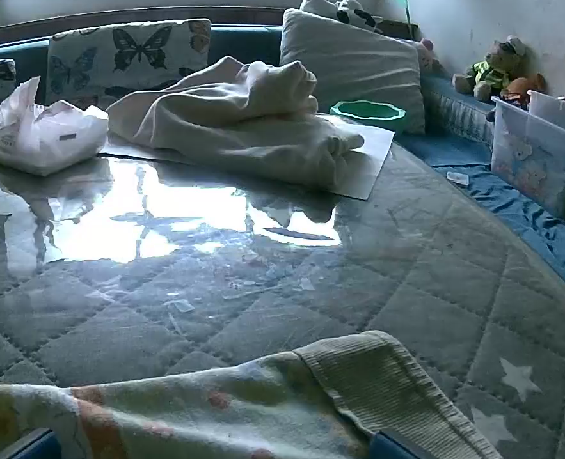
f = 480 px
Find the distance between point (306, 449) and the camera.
I'd estimate 15.0 cm.
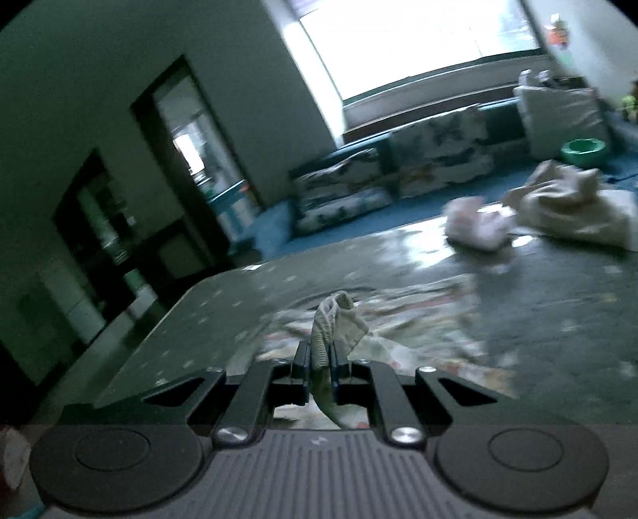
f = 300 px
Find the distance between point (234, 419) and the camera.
I'd estimate 6.2 cm.
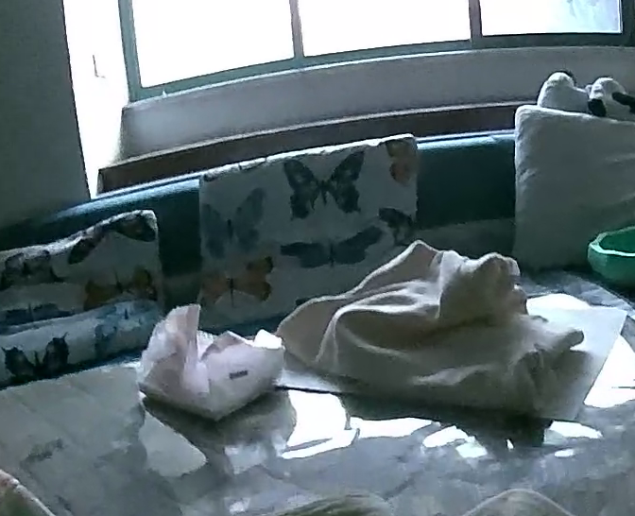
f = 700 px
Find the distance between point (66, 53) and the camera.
I'd estimate 207.5 cm.
